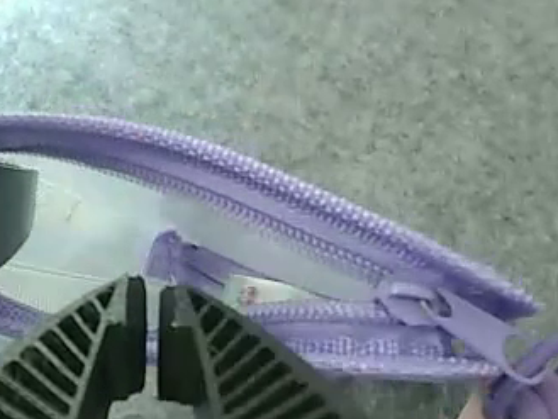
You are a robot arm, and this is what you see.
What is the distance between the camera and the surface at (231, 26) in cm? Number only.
42.2
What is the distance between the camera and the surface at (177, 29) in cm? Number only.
42.4
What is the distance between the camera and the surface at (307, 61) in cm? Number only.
40.3
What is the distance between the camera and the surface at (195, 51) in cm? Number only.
41.4
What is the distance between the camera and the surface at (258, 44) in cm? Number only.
41.3
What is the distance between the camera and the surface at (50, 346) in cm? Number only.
11.2
